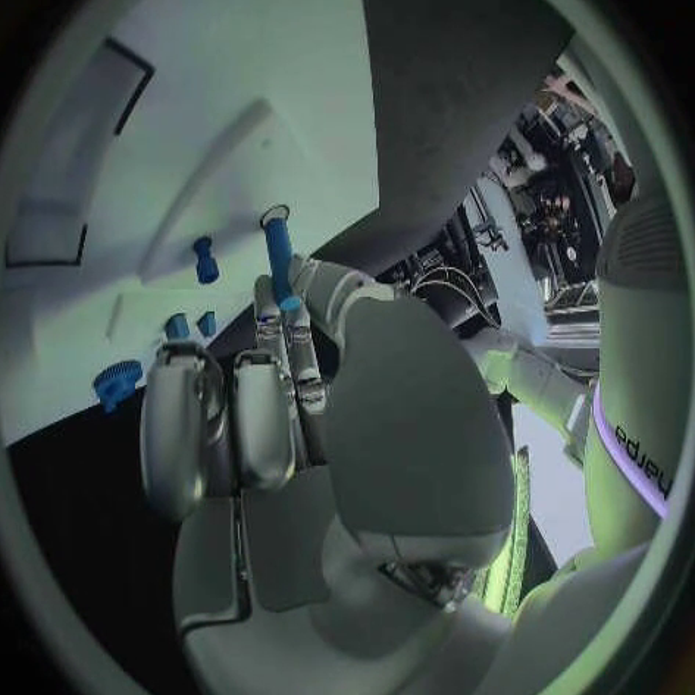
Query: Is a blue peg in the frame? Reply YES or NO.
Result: YES
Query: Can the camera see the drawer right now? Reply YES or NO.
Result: NO
